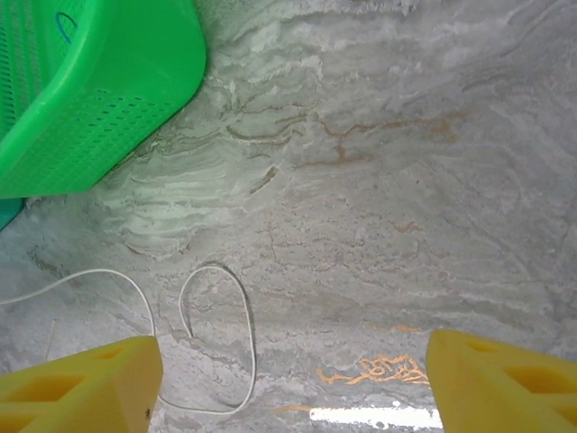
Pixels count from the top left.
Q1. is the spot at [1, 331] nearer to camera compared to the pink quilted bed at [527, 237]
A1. I can't see the pink quilted bed here.

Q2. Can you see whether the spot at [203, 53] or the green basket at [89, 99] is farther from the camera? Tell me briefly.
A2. The spot at [203, 53] is farther.

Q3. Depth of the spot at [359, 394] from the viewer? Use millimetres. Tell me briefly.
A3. Close to 173 millimeters.

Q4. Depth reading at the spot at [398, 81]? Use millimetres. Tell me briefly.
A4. It's 173 millimeters away.

